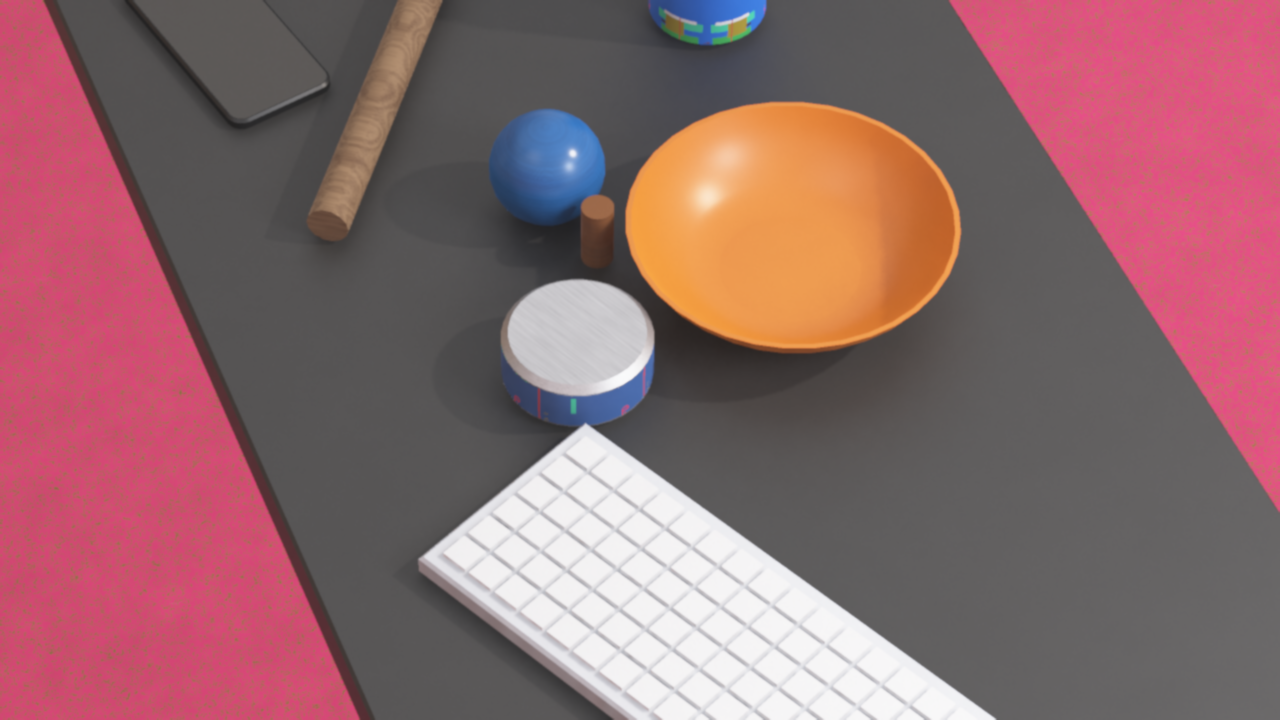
- The can near x=577, y=353: less than 17 feet from camera? Reply YES or NO.
- YES
- How far is the cylinder near x=597, y=231 from me, looking through this camera? Round it.
- 8 feet
- Where along the depth axis is the ball near x=546, y=166, counting from the camera? Round it.
- 8 feet
- From where this photo was taken, how far away is the bowl near x=792, y=226? Round it.
- 8 feet
- does the spot at x=895, y=305 sit further than 20 feet away from the lens
Reply YES or NO.
- NO
- At what distance from the camera does the spot at x=105, y=603 appear? Round it.
- 11 feet
